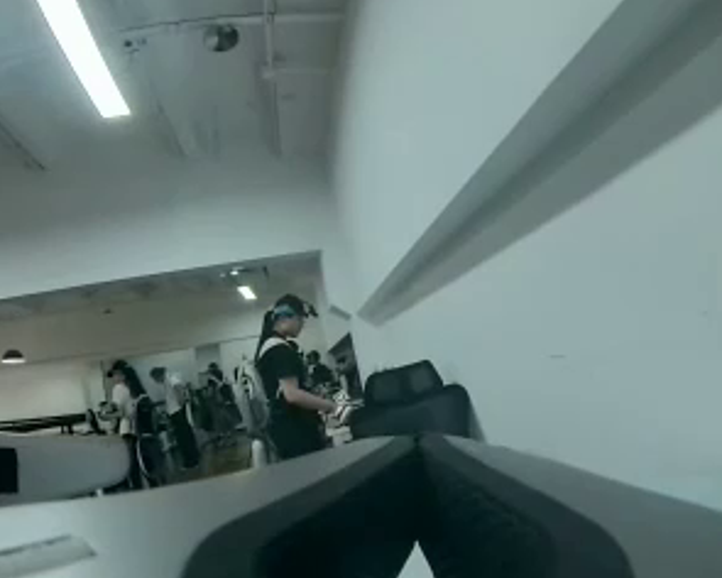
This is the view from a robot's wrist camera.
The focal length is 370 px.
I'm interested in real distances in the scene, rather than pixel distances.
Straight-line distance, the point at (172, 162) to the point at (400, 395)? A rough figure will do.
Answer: 10 feet
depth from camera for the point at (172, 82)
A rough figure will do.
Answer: 8 feet
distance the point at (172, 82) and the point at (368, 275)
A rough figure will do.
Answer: 6 feet
